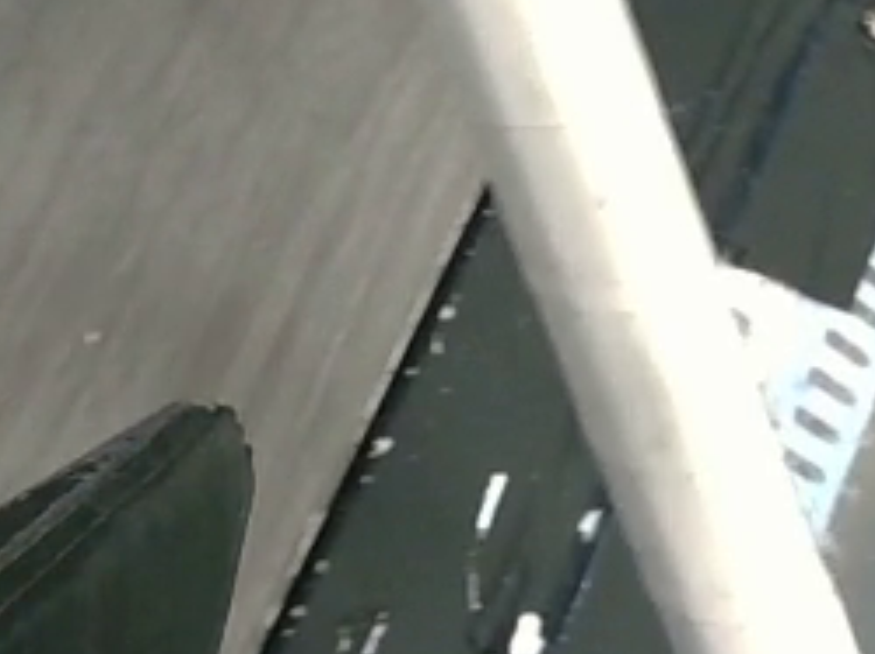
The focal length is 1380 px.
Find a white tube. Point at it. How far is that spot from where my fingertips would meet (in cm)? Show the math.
Where the fingertips would meet: at (602, 442), depth ≈ 14.9 cm
White tube: at (586, 169), depth ≈ 18.2 cm
Forward = object depth - fingertip depth = 18.2 - 14.9 = 3.3 cm
Right of the fingertips ≈ -0.3 cm
Down from the fingertips ≈ -3.2 cm
Total distance = √(forward² + right² + down²) = √(3.3² + (-0.3)² + (-3.2)²) = 4.6 cm
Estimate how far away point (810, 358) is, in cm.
35.1
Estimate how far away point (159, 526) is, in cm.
12.1
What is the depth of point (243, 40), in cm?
26.4
